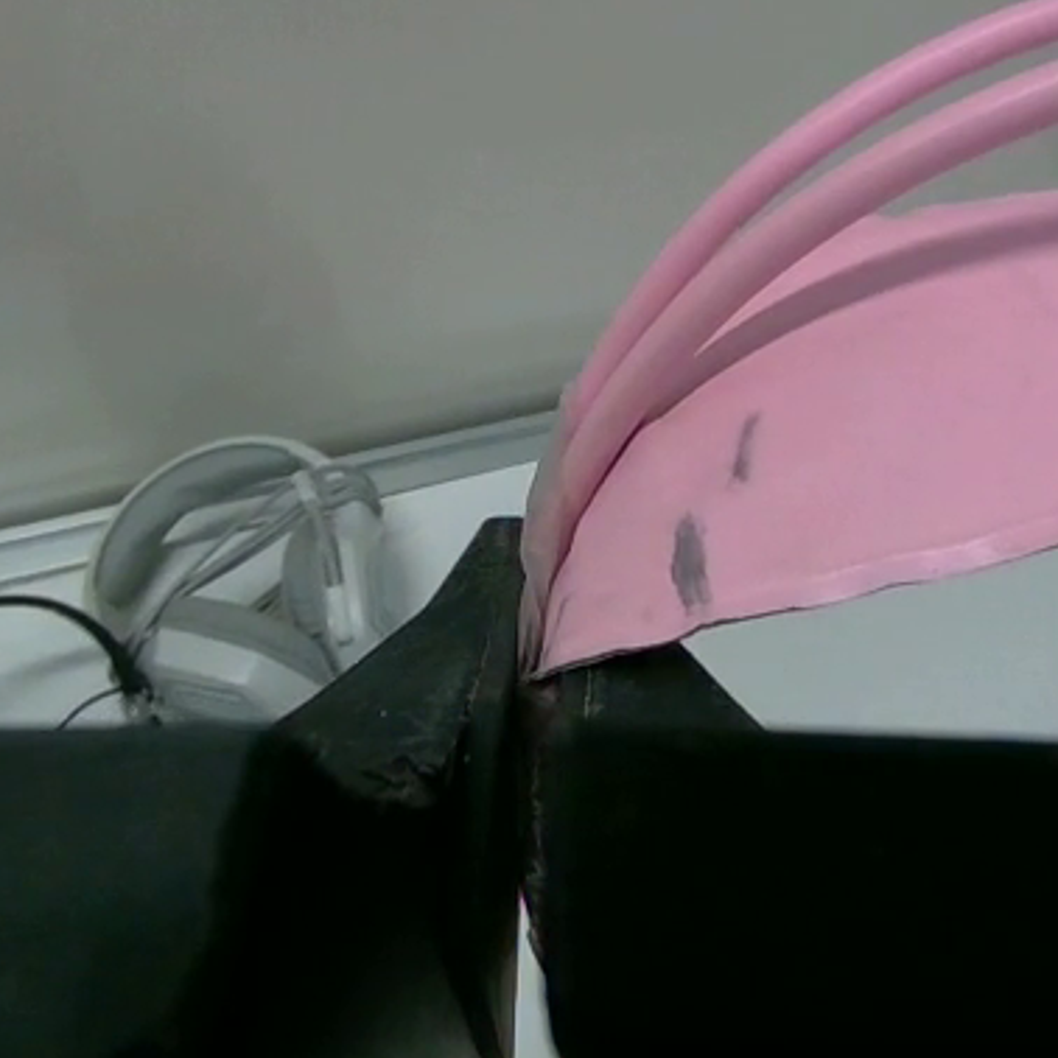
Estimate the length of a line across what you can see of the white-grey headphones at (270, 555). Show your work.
True size ≈ 16.8 cm
Edge pixels: (135, 657), (370, 481)
Size in the image = √((370 - 135)² + (657 - 481)²) = 294 px
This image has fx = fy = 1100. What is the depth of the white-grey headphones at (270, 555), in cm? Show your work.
Depth = focal length × true size / size in the image = 1100 × 16.8 / 294 = 62.9 cm
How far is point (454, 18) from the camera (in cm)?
54.7
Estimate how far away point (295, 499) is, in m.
0.646
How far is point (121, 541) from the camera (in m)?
0.679
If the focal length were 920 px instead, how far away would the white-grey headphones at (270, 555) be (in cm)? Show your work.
Depth = focal length × true size / size in the image = 920 × 16.8 / 294 = 52.6 cm
